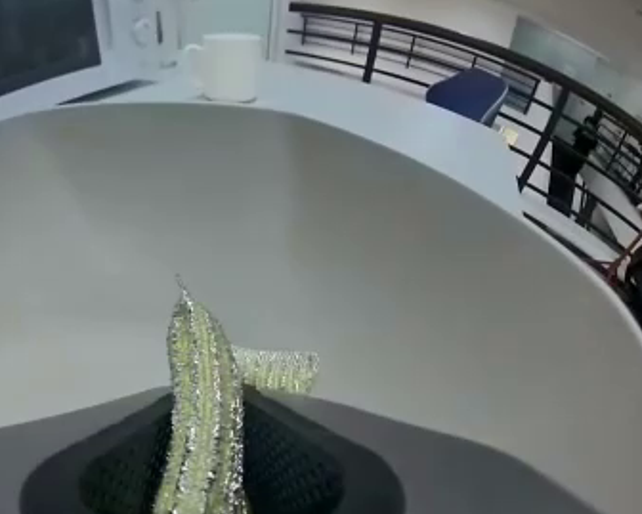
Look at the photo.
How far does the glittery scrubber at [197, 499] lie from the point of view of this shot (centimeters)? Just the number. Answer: 6.4
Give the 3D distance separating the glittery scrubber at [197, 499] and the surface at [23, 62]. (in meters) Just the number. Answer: 0.476
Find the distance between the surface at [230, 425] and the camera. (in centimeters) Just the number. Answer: 7.6
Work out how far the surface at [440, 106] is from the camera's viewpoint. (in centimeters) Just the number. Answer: 113.2
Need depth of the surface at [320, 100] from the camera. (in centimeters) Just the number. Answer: 44.8
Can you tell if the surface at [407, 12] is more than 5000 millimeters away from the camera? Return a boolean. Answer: False
